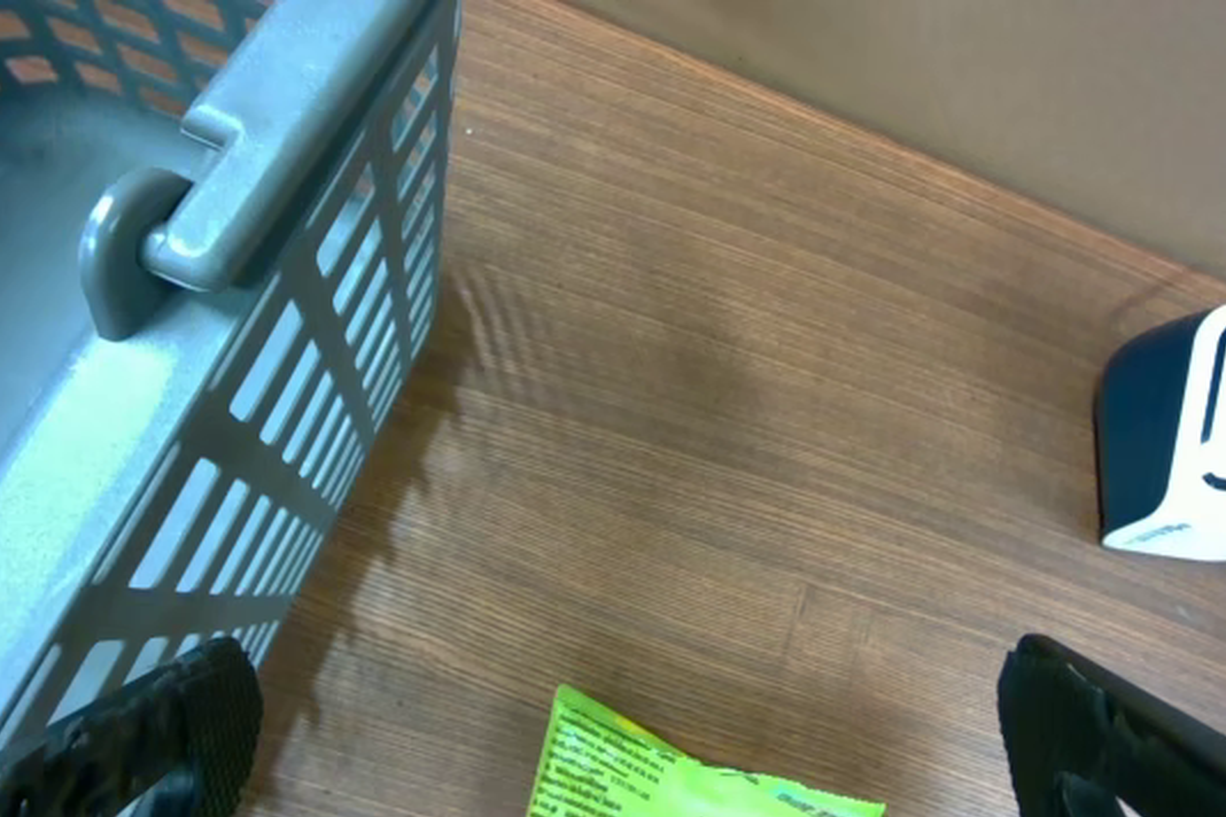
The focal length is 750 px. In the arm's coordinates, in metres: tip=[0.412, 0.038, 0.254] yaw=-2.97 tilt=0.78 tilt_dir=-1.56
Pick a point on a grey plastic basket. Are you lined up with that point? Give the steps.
Grey plastic basket: pixel (168, 278)
Spot straight below the gripper: (540, 661)
Gap right in the image: about -0.073 m
Gap up in the image: about 0.059 m
Image right, in the arm's axes = (cos(yaw), sin(yaw)) = (cos(-2.97), sin(-2.97)) = (-0.985, -0.171)
Image up, in the arm's axes = (-sin(yaw), cos(yaw)) = (0.171, -0.985)
Move = gap right * image right + gap up * image up = -0.073 * (-0.985, -0.171) + 0.059 * (0.171, -0.985) = (0.082, -0.046) m
Target = tip + move = (0.412, 0.038) + (0.082, -0.046) = (0.494, -0.008) m
Length of the move = sqrt(0.082^2 + (-0.046)^2) = 0.094 m
Lined up (within 0.02 m)? 0.094 >= 0.02, so no
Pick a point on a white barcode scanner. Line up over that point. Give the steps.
White barcode scanner: pixel (1224, 386)
Spot straight below the gripper: (540, 661)
Gap right in the image: about 0.320 m
Gap up in the image: about 0.129 m
Image right, in the arm's axes = (cos(yaw), sin(yaw)) = (cos(-2.97), sin(-2.97)) = (-0.985, -0.171)
Image up, in the arm's axes = (-sin(yaw), cos(yaw)) = (0.171, -0.985)
Move = gap right * image right + gap up * image up = 0.320 * (-0.985, -0.171) + 0.129 * (0.171, -0.985) = (-0.293, -0.182) m
Target = tip + move = (0.412, 0.038) + (-0.293, -0.182) = (0.119, -0.144) m
Length of the move = sqrt((-0.293)^2 + (-0.182)^2) = 0.345 m
Lined up before the move (within 0.02 m)? 0.345 >= 0.02, so no
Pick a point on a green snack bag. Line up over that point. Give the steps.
Green snack bag: pixel (614, 779)
Spot straight below the gripper: (540, 661)
Gap right in the image: about 0.032 m
Gap up in the image: about -0.046 m
Image right, in the arm's axes = (cos(yaw), sin(yaw)) = (cos(-2.97), sin(-2.97)) = (-0.985, -0.171)
Image up, in the arm's axes = (-sin(yaw), cos(yaw)) = (0.171, -0.985)
Move = gap right * image right + gap up * image up = 0.032 * (-0.985, -0.171) + (-0.046) * (0.171, -0.985) = (-0.039, 0.040) m
Target = tip + move = (0.412, 0.038) + (-0.039, 0.040) = (0.373, 0.078) m
Length of the move = sqrt((-0.039)^2 + 0.040^2) = 0.056 m
Lined up before the move (within 0.02 m)? 0.056 >= 0.02, so no
